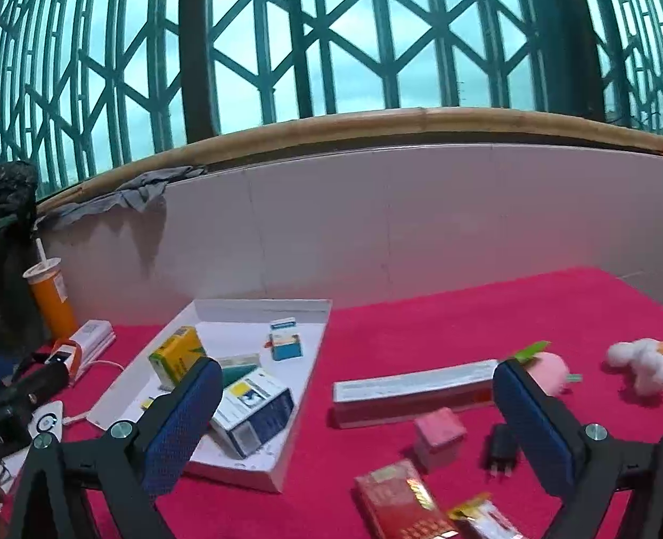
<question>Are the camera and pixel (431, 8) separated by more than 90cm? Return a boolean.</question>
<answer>false</answer>
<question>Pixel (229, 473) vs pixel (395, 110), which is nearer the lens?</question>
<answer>pixel (229, 473)</answer>
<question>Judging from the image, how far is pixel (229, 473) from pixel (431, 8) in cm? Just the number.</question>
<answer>92.1</answer>
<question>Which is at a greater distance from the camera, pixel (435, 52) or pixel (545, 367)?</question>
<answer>pixel (435, 52)</answer>
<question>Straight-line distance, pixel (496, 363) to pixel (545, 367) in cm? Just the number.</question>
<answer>5.6</answer>
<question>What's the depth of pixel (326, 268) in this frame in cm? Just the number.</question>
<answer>53.0</answer>
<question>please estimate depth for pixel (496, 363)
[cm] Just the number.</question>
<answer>29.9</answer>
